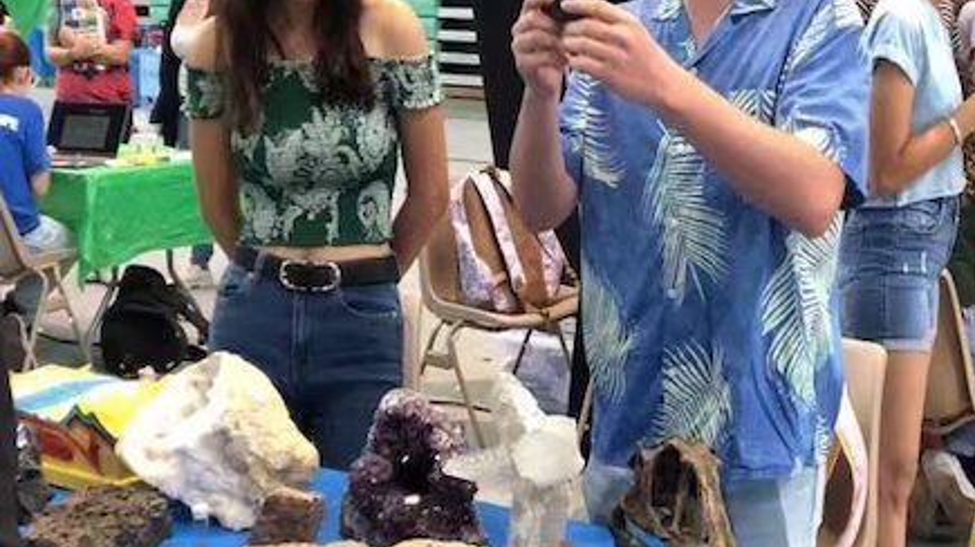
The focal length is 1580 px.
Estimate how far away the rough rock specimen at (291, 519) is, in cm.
170.1
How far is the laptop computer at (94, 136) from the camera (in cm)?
534.0
